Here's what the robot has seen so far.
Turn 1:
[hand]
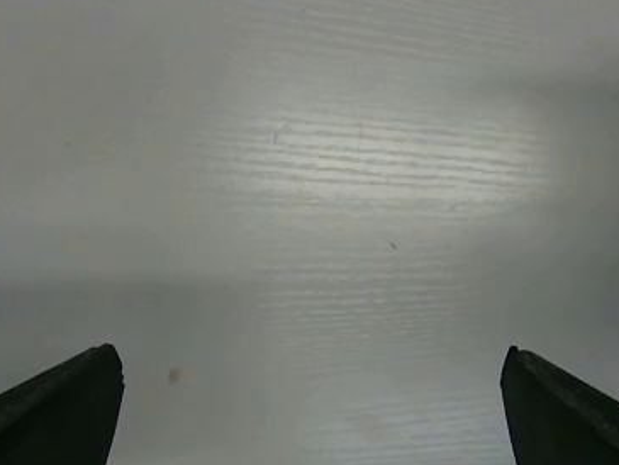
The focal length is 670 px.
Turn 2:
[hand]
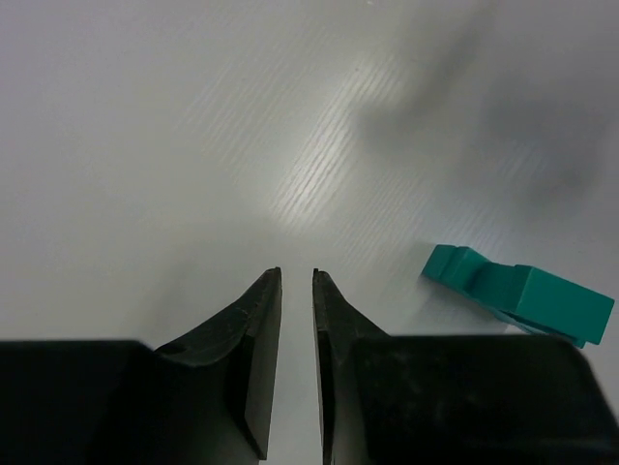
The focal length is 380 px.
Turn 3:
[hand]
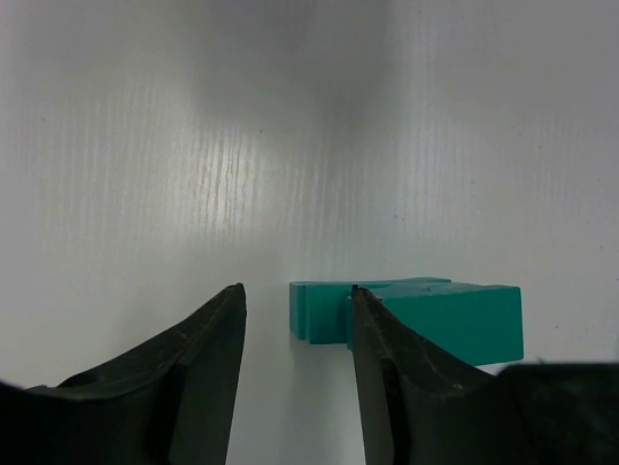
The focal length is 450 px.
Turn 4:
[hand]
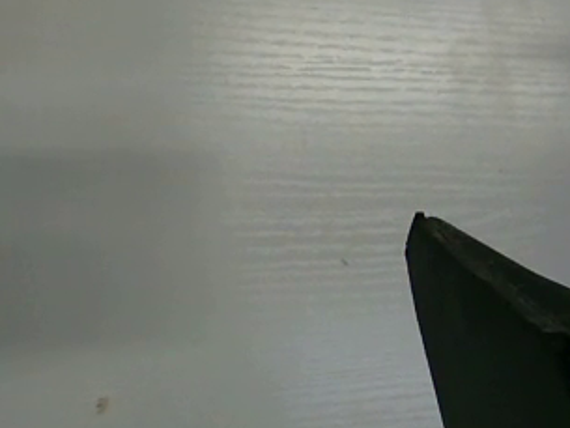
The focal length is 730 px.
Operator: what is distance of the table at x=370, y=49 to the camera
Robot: roughly 273 millimetres
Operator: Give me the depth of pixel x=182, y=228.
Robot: roughly 270 millimetres
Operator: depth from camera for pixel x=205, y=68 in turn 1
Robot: roughly 259 millimetres
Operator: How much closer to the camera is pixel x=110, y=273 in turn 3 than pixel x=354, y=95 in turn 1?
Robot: 68 millimetres
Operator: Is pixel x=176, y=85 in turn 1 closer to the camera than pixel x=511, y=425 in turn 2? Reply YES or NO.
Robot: NO
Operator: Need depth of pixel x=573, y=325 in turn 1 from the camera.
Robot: roughly 314 millimetres
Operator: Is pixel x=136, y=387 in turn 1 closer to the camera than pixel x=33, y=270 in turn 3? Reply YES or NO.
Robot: NO
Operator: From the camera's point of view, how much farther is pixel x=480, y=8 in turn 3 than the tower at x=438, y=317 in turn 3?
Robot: roughly 108 millimetres
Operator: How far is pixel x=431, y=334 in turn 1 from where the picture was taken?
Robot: roughly 294 millimetres
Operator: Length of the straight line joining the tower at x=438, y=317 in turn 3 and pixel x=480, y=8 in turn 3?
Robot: roughly 194 millimetres
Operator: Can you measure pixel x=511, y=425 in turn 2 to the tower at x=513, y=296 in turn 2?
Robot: roughly 184 millimetres
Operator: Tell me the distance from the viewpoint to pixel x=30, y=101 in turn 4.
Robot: roughly 248 millimetres
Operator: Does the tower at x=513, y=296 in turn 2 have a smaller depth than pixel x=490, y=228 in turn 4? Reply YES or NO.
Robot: YES
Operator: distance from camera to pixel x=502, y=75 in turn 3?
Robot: roughly 251 millimetres
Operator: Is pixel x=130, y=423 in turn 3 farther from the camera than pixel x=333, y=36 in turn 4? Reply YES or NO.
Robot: NO
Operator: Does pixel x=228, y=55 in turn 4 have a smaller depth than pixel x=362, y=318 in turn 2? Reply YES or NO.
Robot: NO
